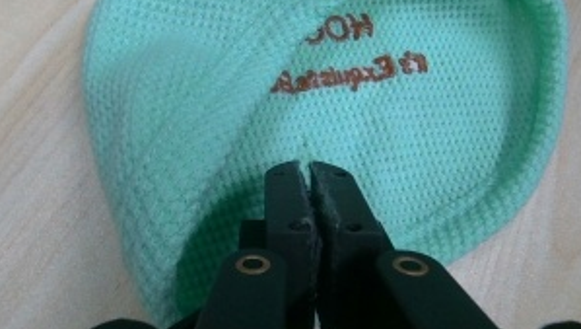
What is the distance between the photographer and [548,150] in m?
0.131

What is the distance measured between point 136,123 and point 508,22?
0.113 meters

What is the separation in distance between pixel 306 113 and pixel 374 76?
0.077 ft

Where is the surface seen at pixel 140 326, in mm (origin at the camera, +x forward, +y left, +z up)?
(59, 22, -23)

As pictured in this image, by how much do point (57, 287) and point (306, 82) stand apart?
0.261ft

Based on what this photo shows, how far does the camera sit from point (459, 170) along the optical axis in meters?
0.110

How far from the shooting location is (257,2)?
115mm

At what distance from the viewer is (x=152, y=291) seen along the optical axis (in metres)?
0.085

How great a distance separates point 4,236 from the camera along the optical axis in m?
0.100

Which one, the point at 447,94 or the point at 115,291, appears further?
the point at 447,94

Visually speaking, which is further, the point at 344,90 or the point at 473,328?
the point at 344,90

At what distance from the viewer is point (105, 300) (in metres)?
0.098

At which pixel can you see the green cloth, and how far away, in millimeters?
(323,65), 113 millimeters

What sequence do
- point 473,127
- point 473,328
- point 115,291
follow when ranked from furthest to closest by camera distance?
point 473,127 > point 115,291 > point 473,328

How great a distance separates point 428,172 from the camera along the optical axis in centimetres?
10.7

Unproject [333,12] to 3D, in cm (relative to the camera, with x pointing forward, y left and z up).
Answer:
(12.0, -1.2, 4.3)

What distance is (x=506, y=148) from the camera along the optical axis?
0.116 metres
